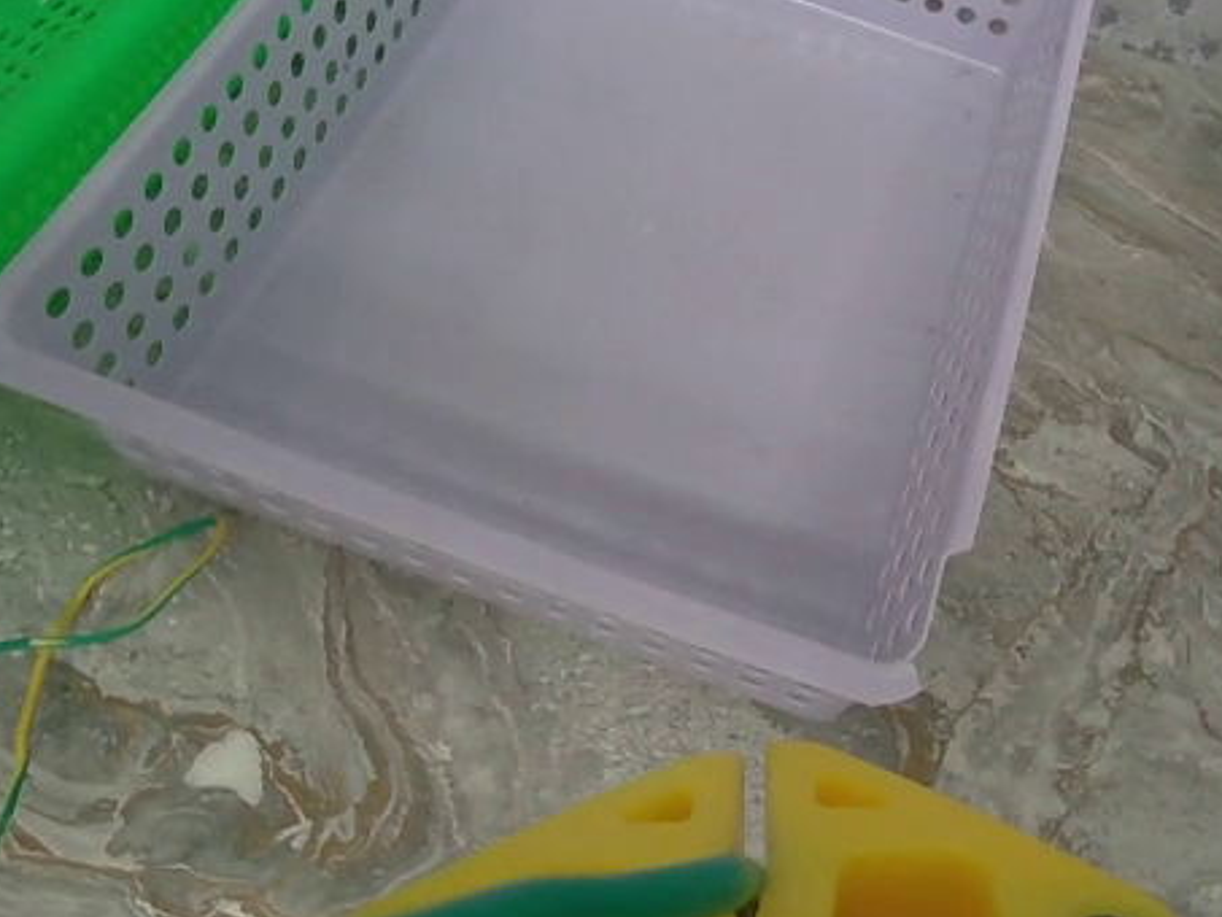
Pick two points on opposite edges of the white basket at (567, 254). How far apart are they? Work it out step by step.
True size: about 25.3 cm
Edge pixels: (212, 38), (1019, 335)
Apparent size = sqrt((1019 - 212)^2 + (335 - 38)^2) = 860 px
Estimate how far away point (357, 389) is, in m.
0.35
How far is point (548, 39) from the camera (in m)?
0.44
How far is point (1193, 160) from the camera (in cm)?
47.1
